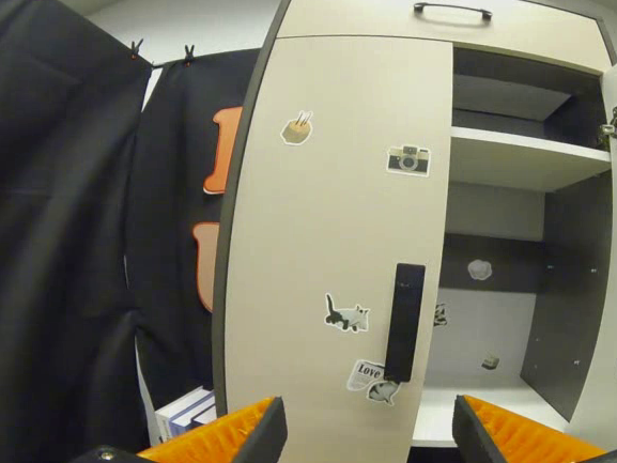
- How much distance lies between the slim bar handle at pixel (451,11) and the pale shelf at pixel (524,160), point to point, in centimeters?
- 28.3 centimeters
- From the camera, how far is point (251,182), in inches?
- 16.5 inches
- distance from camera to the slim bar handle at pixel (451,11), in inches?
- 14.8 inches
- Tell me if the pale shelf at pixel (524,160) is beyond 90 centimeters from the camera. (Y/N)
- N
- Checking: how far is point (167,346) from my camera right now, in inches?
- 40.0 inches
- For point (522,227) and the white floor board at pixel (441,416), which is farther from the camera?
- point (522,227)
